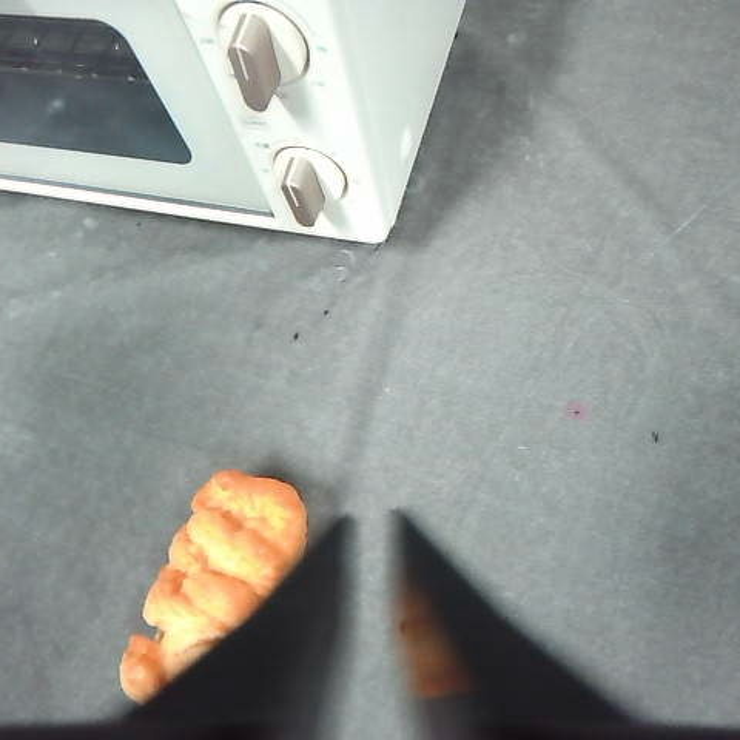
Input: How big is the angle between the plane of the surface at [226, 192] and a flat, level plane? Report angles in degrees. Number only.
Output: 87
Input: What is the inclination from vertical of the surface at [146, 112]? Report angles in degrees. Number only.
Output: 32
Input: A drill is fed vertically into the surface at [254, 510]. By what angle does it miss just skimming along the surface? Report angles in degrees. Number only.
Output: 85
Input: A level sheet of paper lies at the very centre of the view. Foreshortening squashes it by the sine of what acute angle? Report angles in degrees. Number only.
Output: 63
